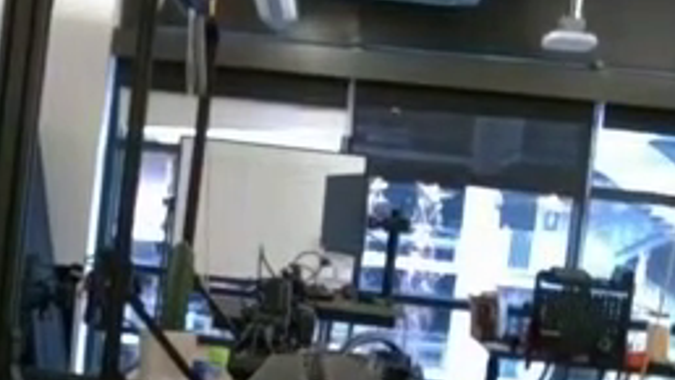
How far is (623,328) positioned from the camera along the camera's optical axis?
448.5cm

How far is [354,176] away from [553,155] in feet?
6.301

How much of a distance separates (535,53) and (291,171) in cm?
224.3

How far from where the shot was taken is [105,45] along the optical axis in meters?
4.797

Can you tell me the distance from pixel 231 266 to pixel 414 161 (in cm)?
196.2

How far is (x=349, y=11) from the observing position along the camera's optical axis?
17.418 ft

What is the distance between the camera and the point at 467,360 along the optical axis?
5.006 meters

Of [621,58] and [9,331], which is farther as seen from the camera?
[621,58]

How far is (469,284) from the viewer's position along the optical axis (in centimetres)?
508.7

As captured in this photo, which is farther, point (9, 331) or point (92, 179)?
point (92, 179)

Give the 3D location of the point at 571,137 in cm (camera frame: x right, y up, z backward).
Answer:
(134.8, 29.4, -517.5)

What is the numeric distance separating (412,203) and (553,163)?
2.775 feet

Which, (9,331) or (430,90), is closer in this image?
(9,331)

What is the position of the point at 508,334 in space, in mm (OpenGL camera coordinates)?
(893, -765, -4562)

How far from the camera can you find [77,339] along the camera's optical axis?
2932 mm

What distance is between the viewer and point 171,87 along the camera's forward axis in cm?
444.4

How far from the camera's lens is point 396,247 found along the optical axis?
505.2 centimetres

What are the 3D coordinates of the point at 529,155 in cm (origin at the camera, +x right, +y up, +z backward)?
(111.5, 18.9, -519.1)

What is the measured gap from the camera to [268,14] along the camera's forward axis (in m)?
5.065

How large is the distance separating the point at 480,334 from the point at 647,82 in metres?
1.818

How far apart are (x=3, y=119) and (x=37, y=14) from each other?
0.109 m
